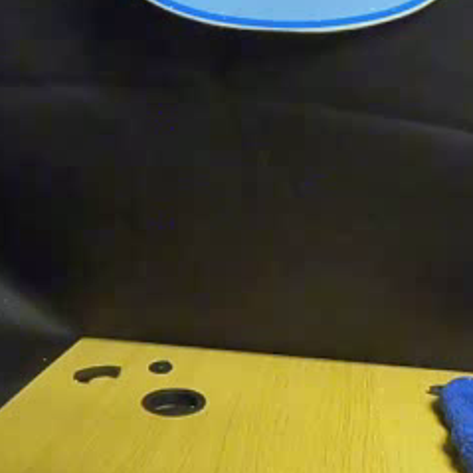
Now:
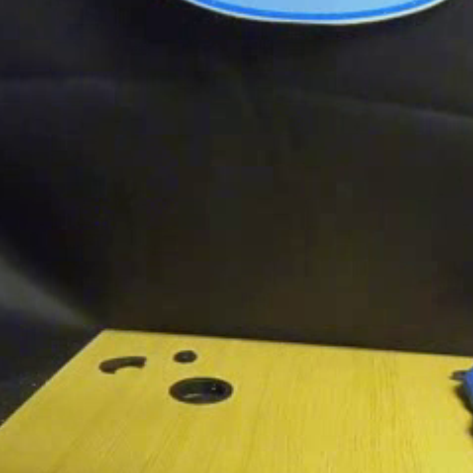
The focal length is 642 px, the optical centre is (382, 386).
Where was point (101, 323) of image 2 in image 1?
[78, 332]
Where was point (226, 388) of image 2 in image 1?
[199, 400]
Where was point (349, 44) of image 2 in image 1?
[326, 52]
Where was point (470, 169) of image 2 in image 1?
[448, 180]
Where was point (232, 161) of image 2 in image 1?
[209, 170]
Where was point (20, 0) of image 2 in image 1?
[1, 7]
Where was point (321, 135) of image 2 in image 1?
[298, 145]
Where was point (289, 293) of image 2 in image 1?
[266, 304]
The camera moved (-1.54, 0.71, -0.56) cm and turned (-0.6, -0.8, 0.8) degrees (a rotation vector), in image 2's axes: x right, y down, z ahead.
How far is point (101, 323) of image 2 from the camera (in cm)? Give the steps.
Match in image 1: (78, 332)
Lens distortion: too large to triangulate
Depth by eye ≈ 62.6 cm
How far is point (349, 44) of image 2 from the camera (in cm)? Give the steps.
Match in image 1: (326, 52)
Lens distortion: too large to triangulate
Depth by eye ≈ 44.8 cm
